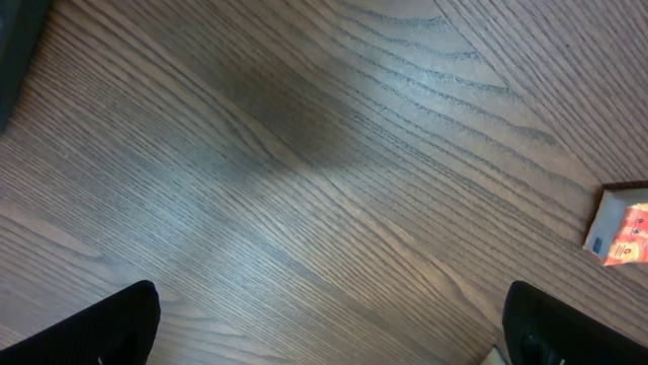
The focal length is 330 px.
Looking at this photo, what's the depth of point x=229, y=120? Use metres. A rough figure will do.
about 0.22 m

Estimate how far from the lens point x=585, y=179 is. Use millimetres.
about 237 mm

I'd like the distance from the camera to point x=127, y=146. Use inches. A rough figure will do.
about 9 in

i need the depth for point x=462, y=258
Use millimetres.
about 262 mm

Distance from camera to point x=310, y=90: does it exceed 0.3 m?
no

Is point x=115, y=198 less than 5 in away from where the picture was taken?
no

